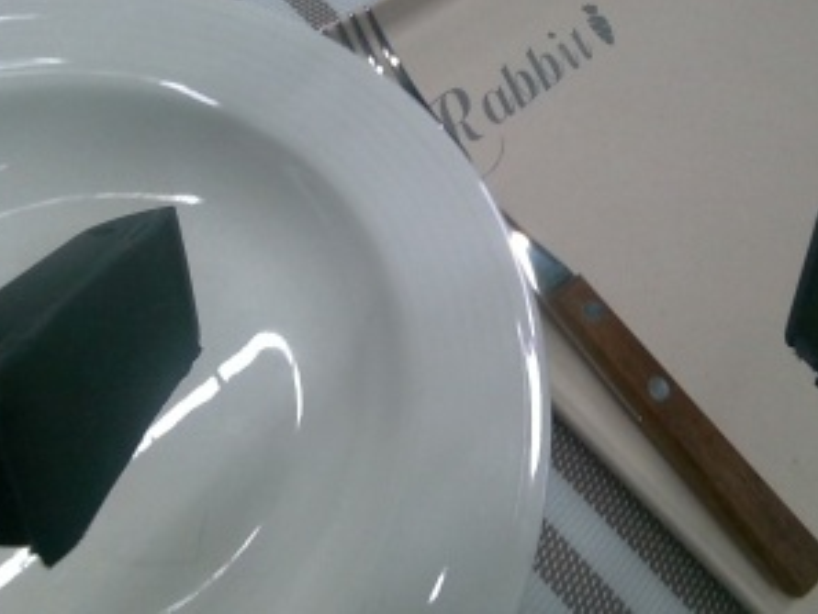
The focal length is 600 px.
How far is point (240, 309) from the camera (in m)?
0.158
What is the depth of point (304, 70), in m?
0.160
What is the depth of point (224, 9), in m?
0.161
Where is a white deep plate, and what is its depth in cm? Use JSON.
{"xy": [86, 97], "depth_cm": 15.3}
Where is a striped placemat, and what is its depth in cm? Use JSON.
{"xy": [610, 565], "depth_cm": 15.3}
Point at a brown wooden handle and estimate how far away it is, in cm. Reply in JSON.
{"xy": [678, 428], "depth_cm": 15.7}
